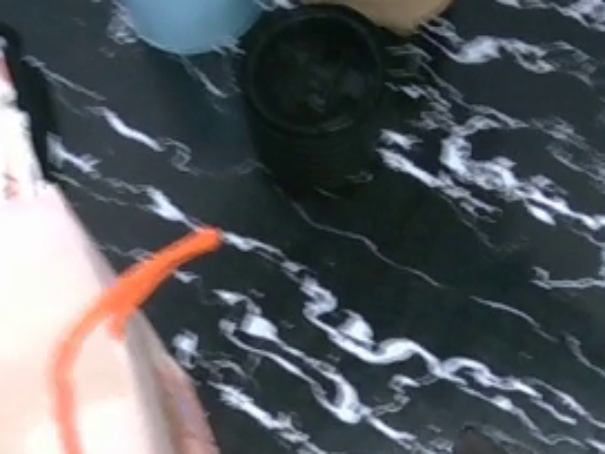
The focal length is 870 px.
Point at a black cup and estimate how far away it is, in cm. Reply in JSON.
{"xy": [316, 56], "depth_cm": 52.7}
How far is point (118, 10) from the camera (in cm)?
65.3
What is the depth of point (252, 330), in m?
0.56
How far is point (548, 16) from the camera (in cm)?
59.2
